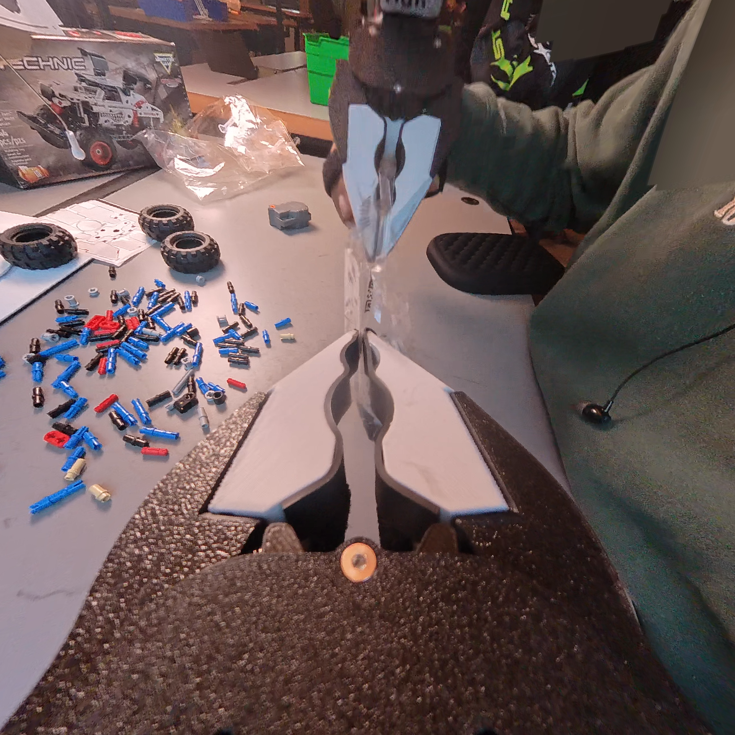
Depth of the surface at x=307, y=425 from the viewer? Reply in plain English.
It's about 3.3in away.
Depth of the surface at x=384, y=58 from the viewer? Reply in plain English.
It's about 8.1in away.
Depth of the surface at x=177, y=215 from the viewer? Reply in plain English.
It's about 14.1in away.
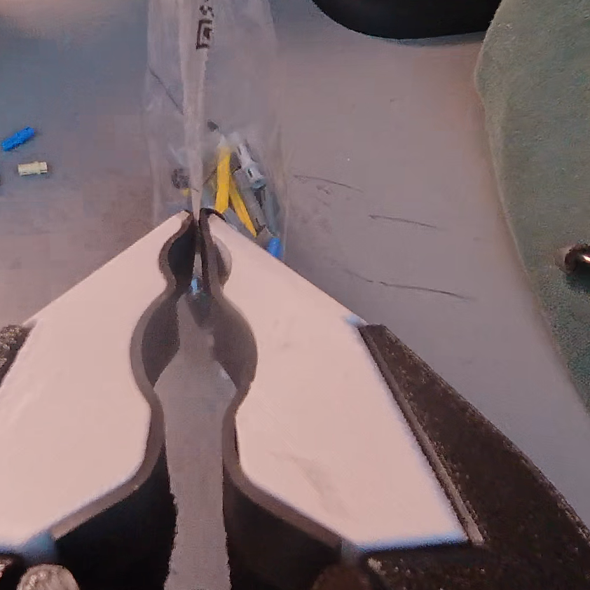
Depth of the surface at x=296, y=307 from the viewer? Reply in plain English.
It's about 4.1in away.
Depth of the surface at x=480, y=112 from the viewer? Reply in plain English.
It's about 13.2in away.
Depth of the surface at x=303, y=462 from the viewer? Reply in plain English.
It's about 3.0in away.
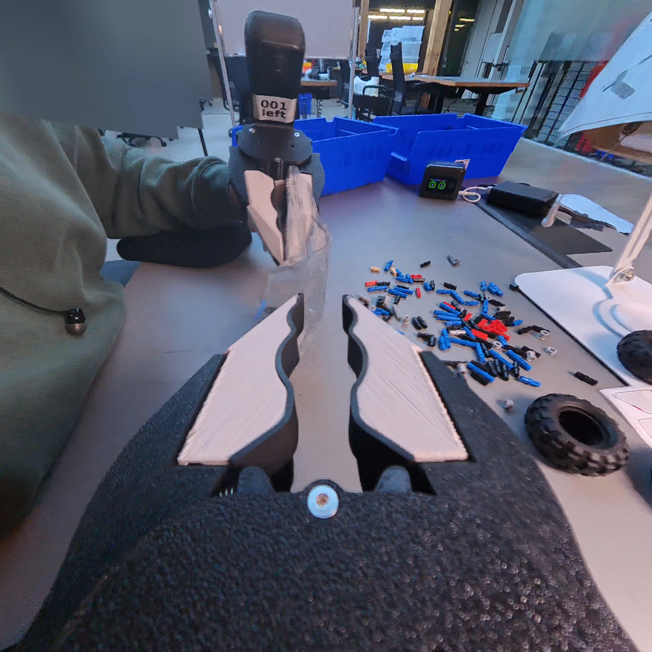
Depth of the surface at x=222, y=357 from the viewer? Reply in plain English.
It's about 3.7in away.
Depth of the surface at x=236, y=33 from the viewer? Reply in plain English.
It's about 70.9in away.
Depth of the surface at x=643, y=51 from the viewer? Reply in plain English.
It's about 9.6in away.
